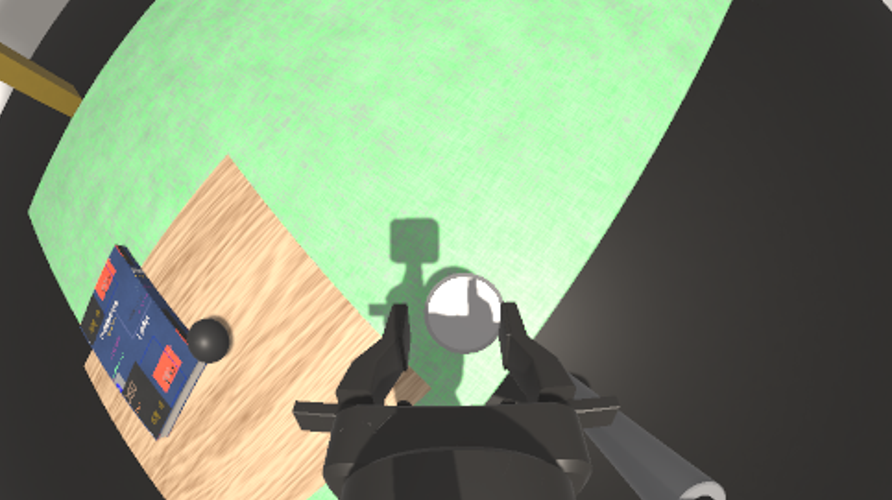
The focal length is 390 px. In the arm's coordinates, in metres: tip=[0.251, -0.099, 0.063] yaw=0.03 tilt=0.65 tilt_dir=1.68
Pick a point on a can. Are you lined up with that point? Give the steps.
Can: pixel (464, 312)
Where the gripper would land if it went straight down: (464, 313)
Gap right in the image ≈ 0.000 m
Gap up in the image ≈ 0.000 m
Image right, in the arm's axes = (cos(yaw), sin(yaw)) = (cos(0.03), sin(0.03)) = (1.000, 0.030)
Image up, in the arm's axes = (-sin(yaw), cos(yaw)) = (-0.030, 1.000)
Move = gap right × image right + gap up × image up = 0.000 × (1.000, 0.030) + 0.000 × (-0.030, 1.000) = (0.000, 0.000) m
Goal = tip + move = (0.251, -0.099) + (0.000, 0.000) = (0.251, -0.099) m
Distance to move = √(0.000² + 0.000²) = 0.000 m
Lined up (within 0.02 m)? 0.000 < 0.02, so yes
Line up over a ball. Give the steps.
Ball: pixel (207, 340)
Where the gripper would land if it went straight down: (464, 313)
Gap right in the image ≈ -0.303 m
Gap up in the image ≈ -0.039 m
Image right, in the arm's axes = (cos(yaw), sin(yaw)) = (cos(0.03), sin(0.03)) = (1.000, 0.030)
Image up, in the arm's axes = (-sin(yaw), cos(yaw)) = (-0.030, 1.000)
Move = gap right × image right + gap up × image up = -0.303 × (1.000, 0.030) + (-0.039) × (-0.030, 1.000) = (-0.302, -0.048) m
Goal = tip + move = (0.251, -0.099) + (-0.302, -0.048) = (-0.051, -0.147) m
Distance to move = √((-0.302)² + (-0.048)²) = 0.306 m
Lined up before moving (within 0.02 m)? 0.306 ≥ 0.02, so no
